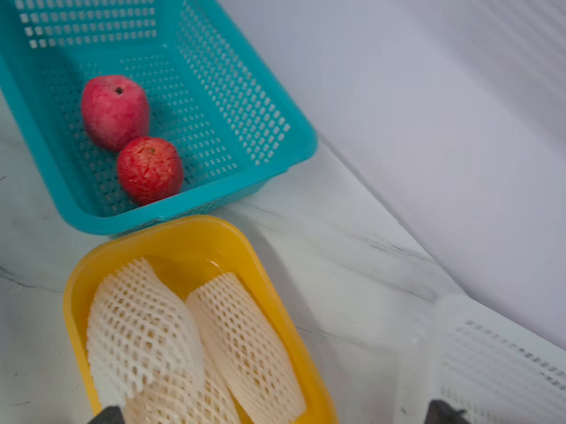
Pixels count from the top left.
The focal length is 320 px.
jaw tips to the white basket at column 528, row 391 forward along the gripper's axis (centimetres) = 20.1
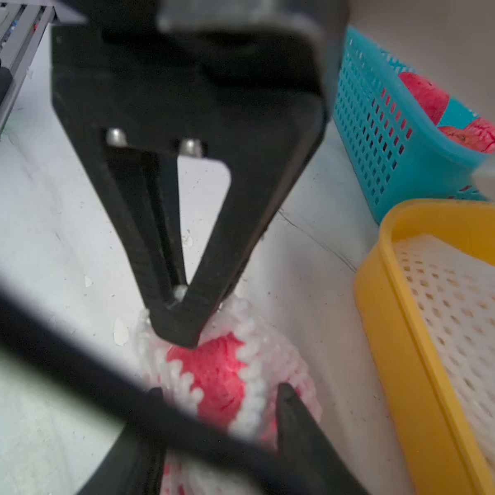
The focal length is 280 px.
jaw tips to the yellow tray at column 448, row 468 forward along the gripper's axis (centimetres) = 0.9
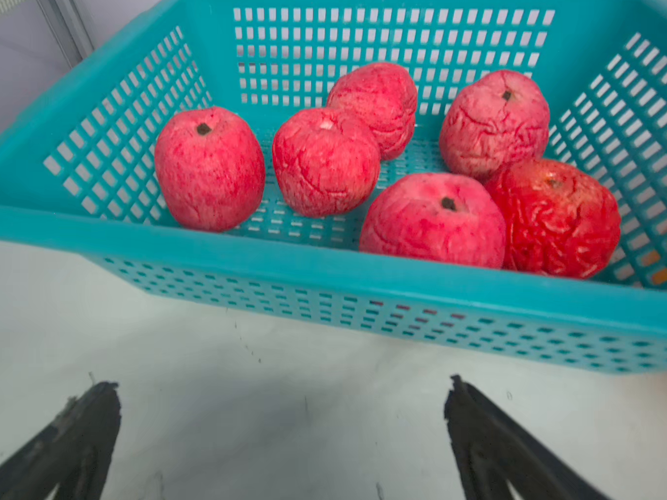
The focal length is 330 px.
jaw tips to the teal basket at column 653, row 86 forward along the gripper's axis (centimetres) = 14.0
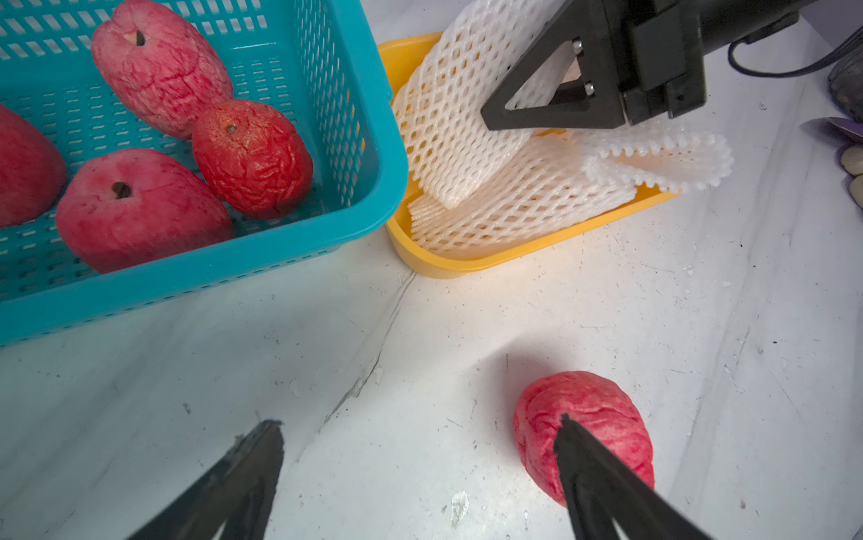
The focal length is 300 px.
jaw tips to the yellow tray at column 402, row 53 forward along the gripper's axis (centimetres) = 19.5
